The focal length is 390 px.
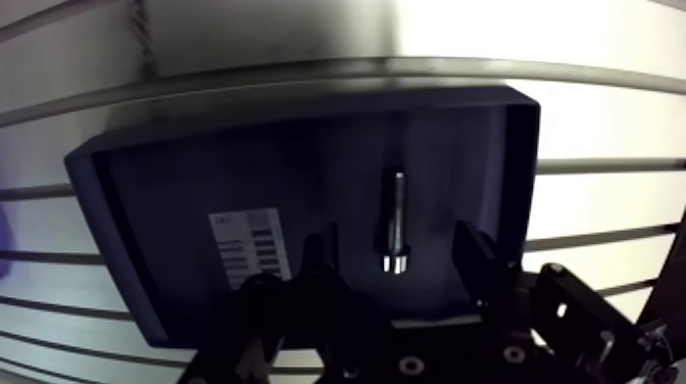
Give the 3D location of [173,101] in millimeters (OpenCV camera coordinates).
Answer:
(-73, -44, 170)

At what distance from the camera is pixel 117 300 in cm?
23.3

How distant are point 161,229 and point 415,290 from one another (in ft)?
0.466

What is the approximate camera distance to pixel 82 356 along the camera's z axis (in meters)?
0.270

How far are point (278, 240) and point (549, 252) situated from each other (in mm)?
160

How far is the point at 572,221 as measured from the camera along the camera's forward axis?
196 millimetres

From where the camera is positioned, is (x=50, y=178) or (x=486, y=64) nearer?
(x=486, y=64)

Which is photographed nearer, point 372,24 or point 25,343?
point 372,24

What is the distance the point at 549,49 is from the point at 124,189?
0.222 metres

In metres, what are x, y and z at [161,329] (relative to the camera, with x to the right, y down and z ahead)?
(-0.095, 0.076, 0.201)

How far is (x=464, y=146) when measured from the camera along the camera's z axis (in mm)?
170

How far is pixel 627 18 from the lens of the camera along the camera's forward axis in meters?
0.141

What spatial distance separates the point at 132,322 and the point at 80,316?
0.051 meters

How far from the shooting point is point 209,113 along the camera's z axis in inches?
6.62

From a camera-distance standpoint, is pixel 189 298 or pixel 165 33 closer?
pixel 165 33

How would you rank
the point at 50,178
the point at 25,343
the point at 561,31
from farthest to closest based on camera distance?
the point at 25,343 > the point at 50,178 > the point at 561,31

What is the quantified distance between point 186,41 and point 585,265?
0.262 m

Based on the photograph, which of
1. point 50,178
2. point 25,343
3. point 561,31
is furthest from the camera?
point 25,343

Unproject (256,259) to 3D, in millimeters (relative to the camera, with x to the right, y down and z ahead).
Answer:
(-37, 33, 202)

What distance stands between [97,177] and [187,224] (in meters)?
0.054

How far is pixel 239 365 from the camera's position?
90mm

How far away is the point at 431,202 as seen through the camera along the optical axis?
7.25 inches

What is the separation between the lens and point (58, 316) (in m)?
0.247
